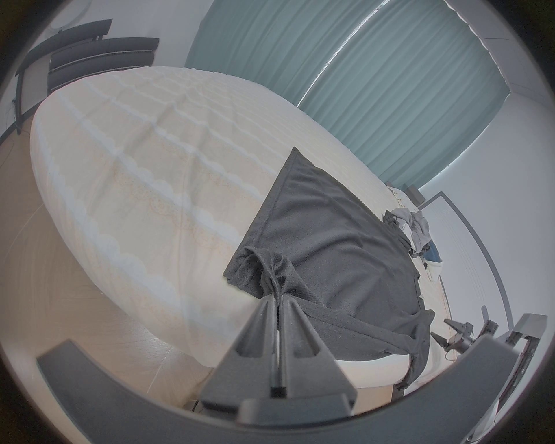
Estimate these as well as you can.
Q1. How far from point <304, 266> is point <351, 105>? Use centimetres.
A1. My estimate is 170.0 centimetres.

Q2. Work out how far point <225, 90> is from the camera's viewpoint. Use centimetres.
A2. 41.7 centimetres or so.

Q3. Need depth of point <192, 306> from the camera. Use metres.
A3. About 0.097 metres from the camera.

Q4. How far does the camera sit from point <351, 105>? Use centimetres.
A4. Somewhere near 114.0 centimetres.

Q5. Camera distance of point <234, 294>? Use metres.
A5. Its depth is about 0.117 metres.

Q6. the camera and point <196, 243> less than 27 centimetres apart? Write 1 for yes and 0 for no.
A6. 1

